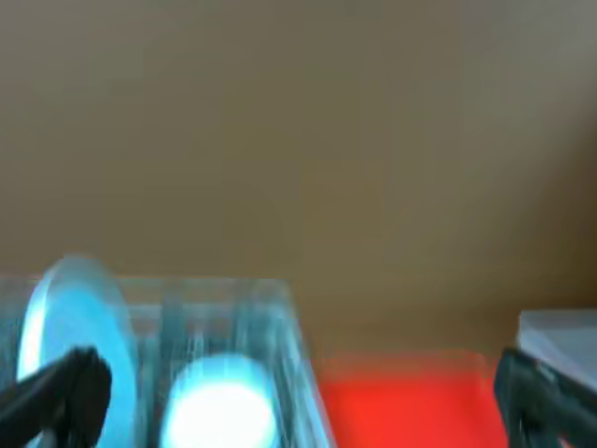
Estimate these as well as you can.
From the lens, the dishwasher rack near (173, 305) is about 52.4 cm away.
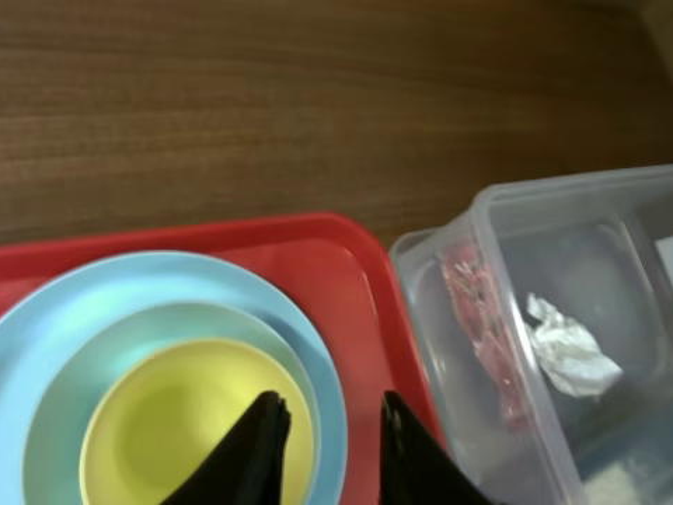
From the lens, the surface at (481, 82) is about 43.6 cm away.
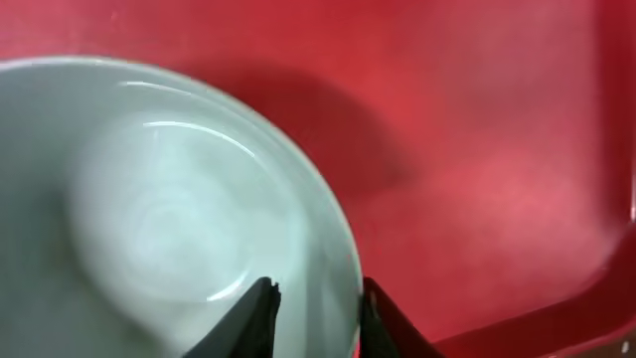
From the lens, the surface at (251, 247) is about 12.3 cm away.
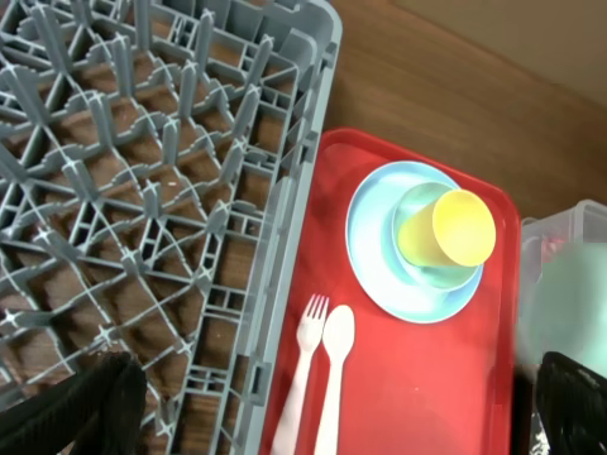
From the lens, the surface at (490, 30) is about 56.4 cm away.
